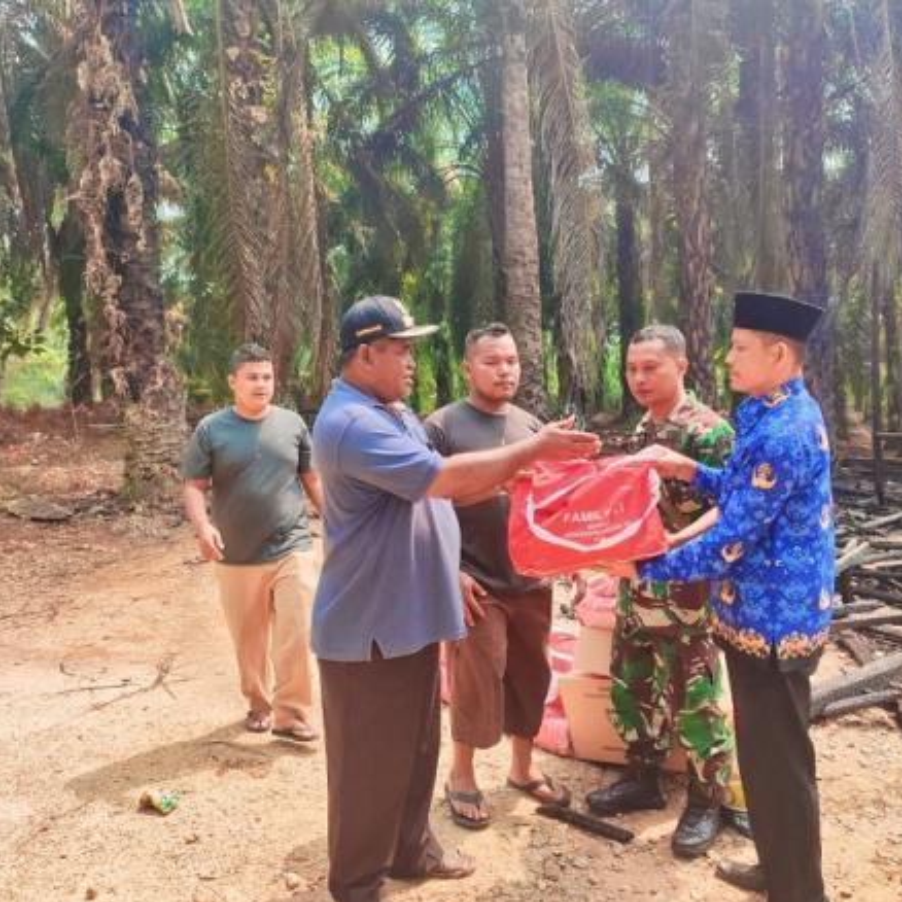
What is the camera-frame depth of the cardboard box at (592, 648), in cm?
399.6
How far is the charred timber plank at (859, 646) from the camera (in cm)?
557.0
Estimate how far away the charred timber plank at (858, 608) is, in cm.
644.9
